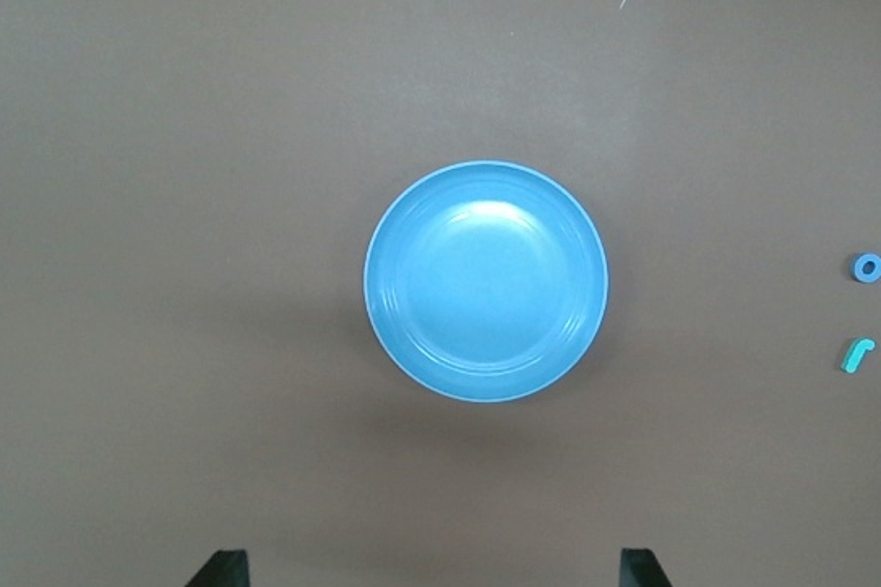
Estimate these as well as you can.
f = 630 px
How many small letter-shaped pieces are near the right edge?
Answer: Two pieces.
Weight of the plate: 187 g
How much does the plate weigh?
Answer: The plate weighs 187 g.
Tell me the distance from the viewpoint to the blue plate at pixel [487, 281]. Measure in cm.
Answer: 52.6
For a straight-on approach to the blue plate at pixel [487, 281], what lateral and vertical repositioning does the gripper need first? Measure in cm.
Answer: right: 2.0 and up: 6.7
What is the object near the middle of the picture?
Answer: It is a round blue plate.
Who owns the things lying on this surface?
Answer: Can't tell from the photo.
